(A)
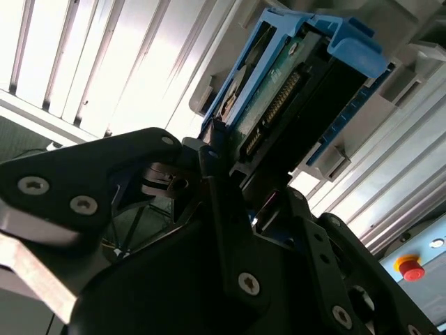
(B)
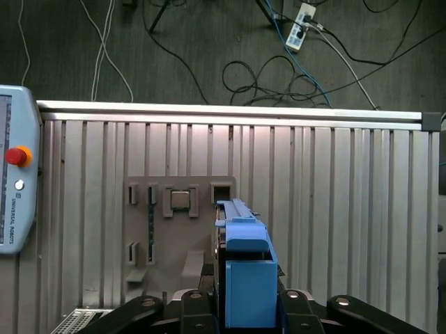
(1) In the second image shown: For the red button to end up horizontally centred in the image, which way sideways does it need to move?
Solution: right
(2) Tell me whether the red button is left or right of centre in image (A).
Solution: right
